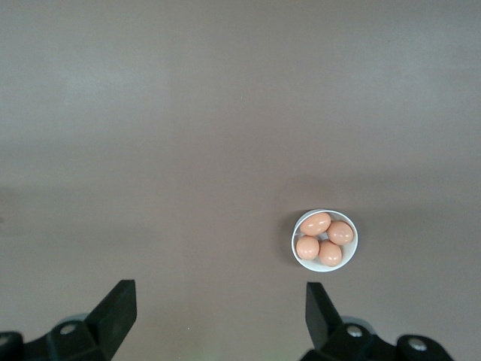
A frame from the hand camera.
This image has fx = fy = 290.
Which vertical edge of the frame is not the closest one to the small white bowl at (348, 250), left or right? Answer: left
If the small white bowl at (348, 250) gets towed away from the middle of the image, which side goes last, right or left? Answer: left
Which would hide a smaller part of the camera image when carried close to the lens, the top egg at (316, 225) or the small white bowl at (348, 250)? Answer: the top egg
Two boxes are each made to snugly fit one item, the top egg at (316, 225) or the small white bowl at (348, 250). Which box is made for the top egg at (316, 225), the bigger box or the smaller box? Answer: the smaller box
